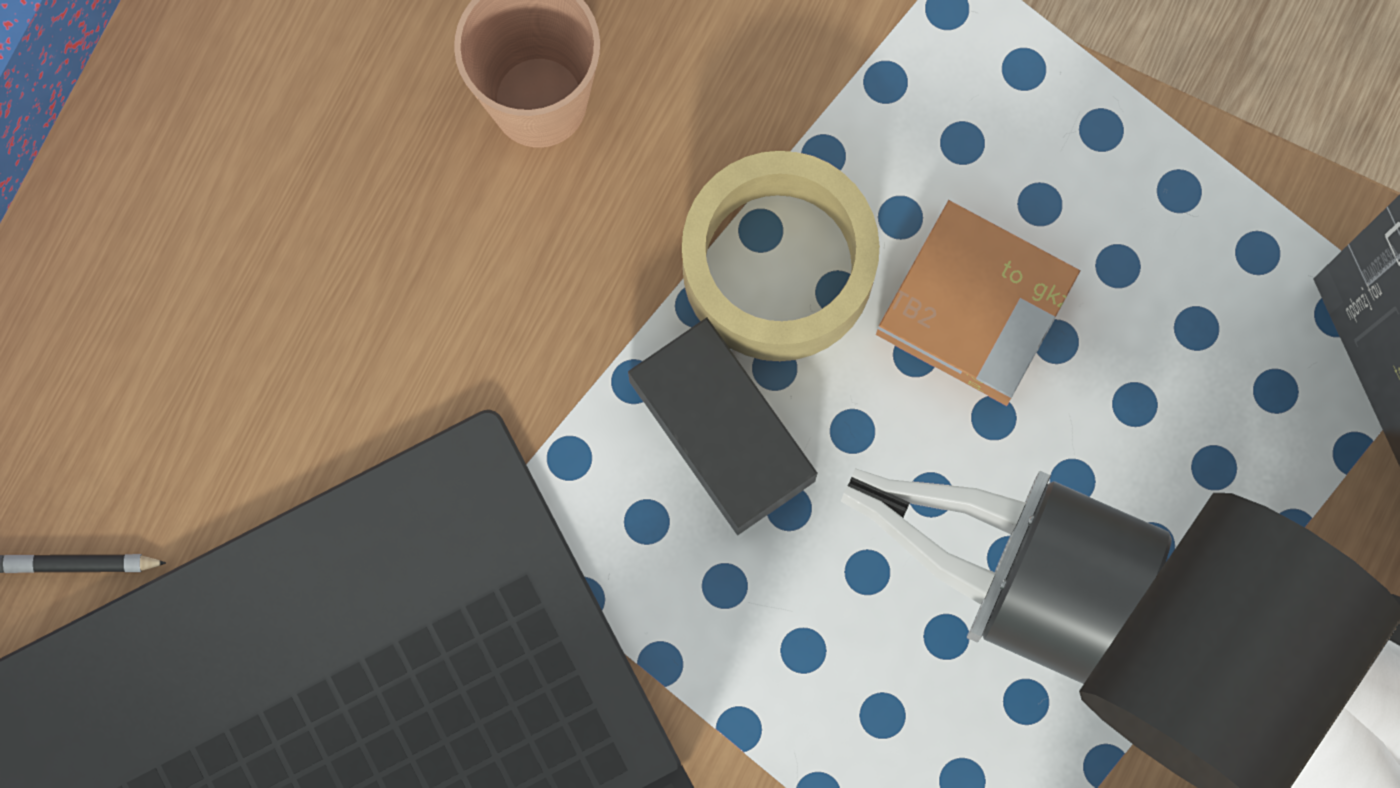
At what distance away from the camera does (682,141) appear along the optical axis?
4.929 ft

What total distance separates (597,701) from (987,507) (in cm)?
23.5

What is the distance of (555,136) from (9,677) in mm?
389

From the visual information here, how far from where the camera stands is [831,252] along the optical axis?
1492 mm

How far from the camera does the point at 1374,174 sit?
2.156 metres

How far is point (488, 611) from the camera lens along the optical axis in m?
1.449

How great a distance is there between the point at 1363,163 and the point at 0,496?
3.678 feet

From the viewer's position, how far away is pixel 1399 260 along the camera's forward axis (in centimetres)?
134.0

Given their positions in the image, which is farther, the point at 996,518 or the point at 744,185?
the point at 744,185

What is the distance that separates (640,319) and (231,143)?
234mm

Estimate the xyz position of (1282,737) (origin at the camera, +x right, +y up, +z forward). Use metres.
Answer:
(0.216, -0.128, 1.066)

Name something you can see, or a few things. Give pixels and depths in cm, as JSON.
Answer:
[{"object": "cup", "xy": [530, 64], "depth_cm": 150.5}]

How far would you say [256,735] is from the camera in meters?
1.439

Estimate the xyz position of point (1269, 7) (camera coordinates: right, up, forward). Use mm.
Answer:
(432, 293, 2178)

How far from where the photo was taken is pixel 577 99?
1409 millimetres

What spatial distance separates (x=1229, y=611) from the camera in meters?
1.070

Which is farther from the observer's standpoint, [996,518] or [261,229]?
[261,229]
